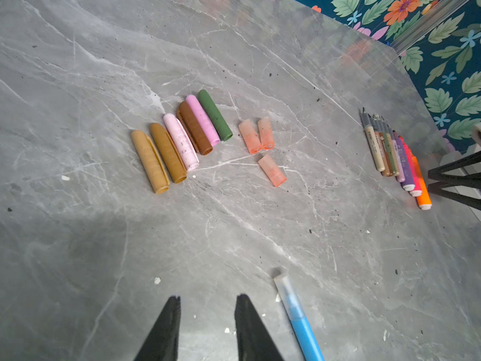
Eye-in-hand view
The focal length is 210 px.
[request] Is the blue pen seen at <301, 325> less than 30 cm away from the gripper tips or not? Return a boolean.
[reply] True
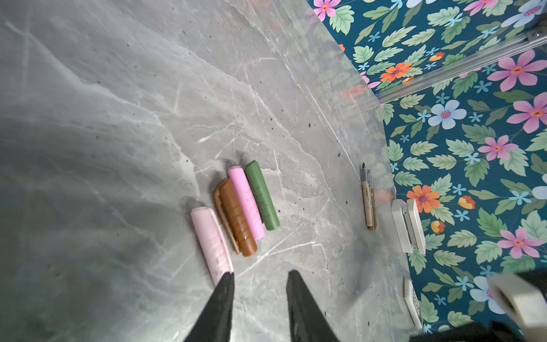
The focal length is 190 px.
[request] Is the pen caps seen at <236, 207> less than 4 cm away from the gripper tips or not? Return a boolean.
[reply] False
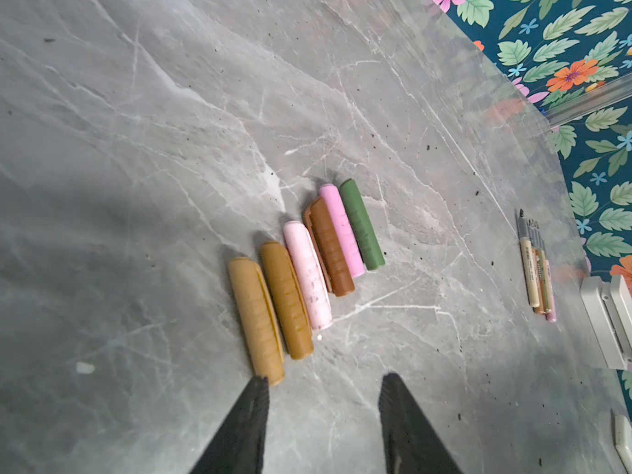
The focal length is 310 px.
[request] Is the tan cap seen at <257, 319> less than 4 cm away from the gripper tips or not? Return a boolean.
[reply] False
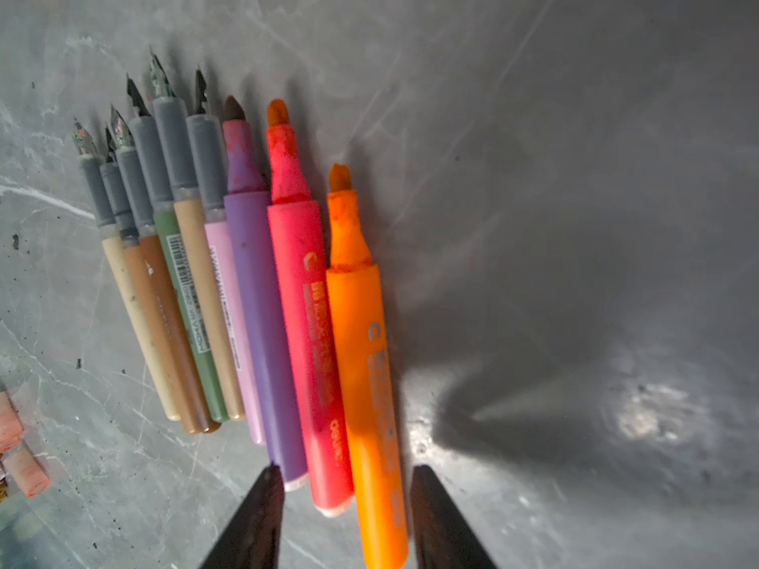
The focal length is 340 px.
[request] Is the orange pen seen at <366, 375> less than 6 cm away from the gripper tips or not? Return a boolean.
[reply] True
